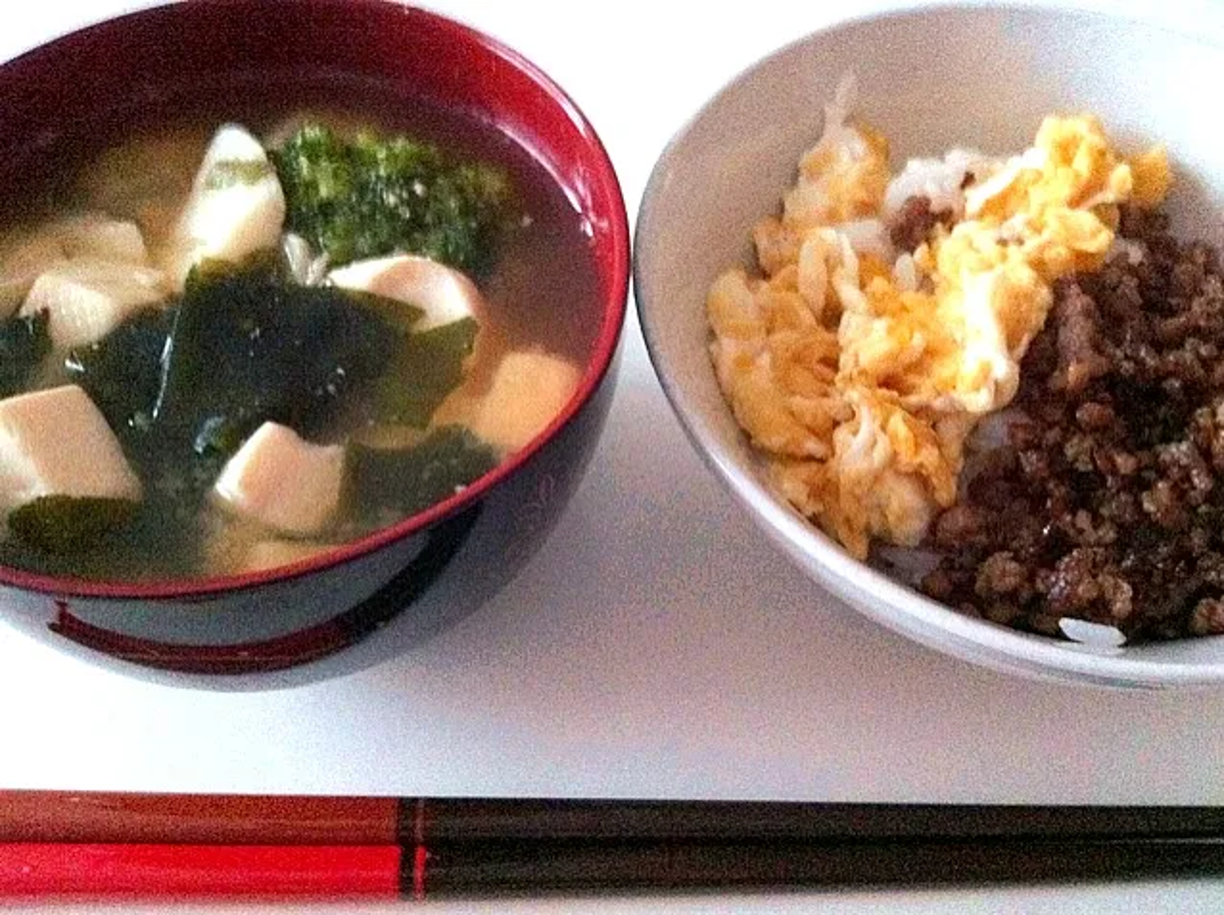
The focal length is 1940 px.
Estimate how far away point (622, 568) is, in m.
0.318
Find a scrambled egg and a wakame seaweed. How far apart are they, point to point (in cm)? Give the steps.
Scrambled egg: at (906, 317), depth ≈ 32.3 cm
Wakame seaweed: at (263, 357), depth ≈ 29.8 cm
Difference in the image plane ≈ 10.3 cm
Depth difference = 32.3 − 29.8 = 2.5 cm
Total distance = √(difference in the image plane² + depth difference²) = √(10.3² + 2.5²) = 10.6 cm
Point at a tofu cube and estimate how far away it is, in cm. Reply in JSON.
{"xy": [229, 206], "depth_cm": 32.2}
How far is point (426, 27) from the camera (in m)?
0.325
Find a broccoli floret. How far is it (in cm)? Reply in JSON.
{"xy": [390, 198], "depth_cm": 32.1}
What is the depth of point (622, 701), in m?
0.303
